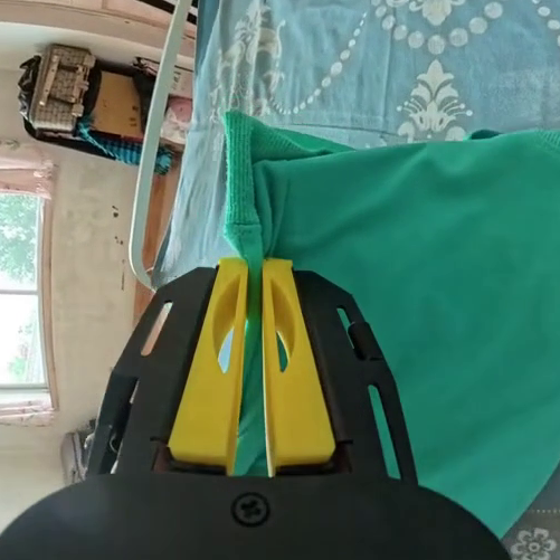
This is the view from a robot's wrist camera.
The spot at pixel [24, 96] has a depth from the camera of 153cm.
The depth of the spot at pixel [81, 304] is 318cm.
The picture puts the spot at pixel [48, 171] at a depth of 245cm.
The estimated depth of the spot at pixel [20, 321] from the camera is 305cm.
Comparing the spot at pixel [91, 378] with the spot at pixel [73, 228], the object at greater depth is the spot at pixel [91, 378].
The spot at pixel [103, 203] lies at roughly 299cm from the camera.
